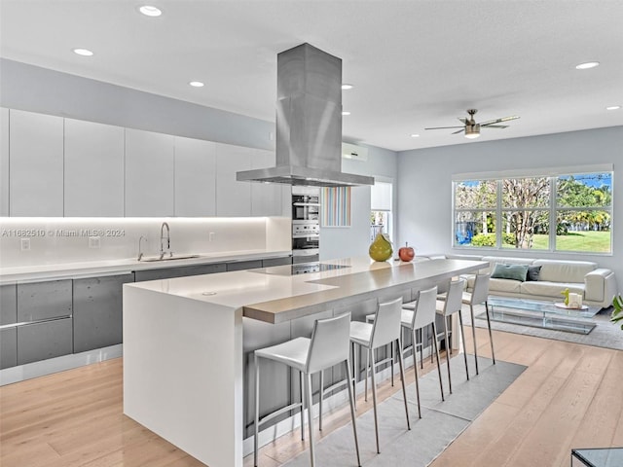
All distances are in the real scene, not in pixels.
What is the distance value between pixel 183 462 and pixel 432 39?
3.36 metres

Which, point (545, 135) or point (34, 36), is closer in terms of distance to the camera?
point (34, 36)

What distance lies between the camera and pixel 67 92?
4129 millimetres

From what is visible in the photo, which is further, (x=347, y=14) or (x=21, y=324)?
(x=21, y=324)

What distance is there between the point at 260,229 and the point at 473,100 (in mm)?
3181

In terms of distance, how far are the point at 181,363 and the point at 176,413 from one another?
312 mm

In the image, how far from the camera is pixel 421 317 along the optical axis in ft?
10.0

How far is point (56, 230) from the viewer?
161 inches

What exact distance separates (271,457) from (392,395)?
1.19 meters

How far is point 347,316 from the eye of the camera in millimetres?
2301

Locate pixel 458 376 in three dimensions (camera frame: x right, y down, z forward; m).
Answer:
(1.25, 1.21, 3.67)

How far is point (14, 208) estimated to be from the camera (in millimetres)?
3559

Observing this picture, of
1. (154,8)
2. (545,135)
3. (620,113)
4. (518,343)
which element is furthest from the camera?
(545,135)

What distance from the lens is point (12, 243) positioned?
3.82 m

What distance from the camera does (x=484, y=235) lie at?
7988 millimetres

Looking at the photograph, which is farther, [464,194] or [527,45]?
[464,194]

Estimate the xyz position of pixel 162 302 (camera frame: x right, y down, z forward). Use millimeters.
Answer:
(-895, 411, 2580)

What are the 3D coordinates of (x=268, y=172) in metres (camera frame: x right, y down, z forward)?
(-0.35, -0.50, 3.53)

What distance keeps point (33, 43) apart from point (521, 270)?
6.74 m

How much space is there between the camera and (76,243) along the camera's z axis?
424 centimetres

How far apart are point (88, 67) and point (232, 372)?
330 centimetres

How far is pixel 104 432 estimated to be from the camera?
8.82ft

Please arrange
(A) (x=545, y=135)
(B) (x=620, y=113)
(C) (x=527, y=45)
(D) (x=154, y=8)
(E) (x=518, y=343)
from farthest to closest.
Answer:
(A) (x=545, y=135), (B) (x=620, y=113), (E) (x=518, y=343), (C) (x=527, y=45), (D) (x=154, y=8)
